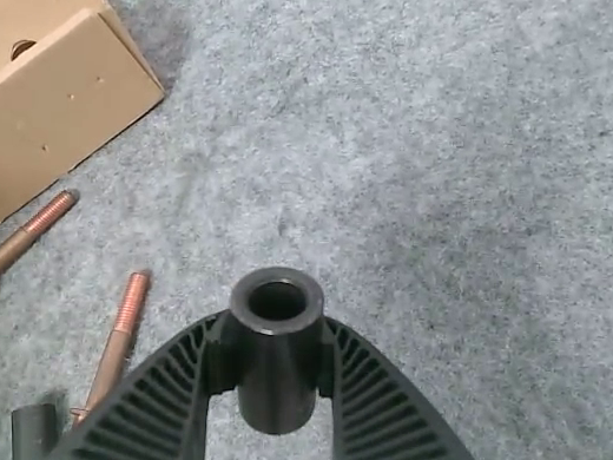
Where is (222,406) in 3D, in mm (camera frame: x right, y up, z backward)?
(-37, -77, -230)

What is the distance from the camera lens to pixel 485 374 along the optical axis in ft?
0.682

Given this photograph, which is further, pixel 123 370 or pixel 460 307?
pixel 123 370

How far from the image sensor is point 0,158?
0.270m

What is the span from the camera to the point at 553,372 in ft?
0.663

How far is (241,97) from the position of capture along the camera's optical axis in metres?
0.292

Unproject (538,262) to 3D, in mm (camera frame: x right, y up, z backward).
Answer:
(95, -13, -219)

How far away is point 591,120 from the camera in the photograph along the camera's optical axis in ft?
0.774

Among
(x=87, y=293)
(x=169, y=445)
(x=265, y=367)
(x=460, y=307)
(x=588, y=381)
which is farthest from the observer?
(x=87, y=293)

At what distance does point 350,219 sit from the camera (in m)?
0.247

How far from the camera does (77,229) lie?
0.942ft

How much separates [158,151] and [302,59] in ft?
0.306

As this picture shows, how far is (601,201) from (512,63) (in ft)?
0.263

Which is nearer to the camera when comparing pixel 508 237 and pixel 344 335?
pixel 344 335

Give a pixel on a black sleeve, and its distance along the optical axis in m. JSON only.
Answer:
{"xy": [277, 366], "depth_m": 0.114}

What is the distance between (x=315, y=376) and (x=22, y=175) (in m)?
0.231

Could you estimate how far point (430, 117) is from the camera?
257 millimetres

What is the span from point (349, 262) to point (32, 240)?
0.568 ft
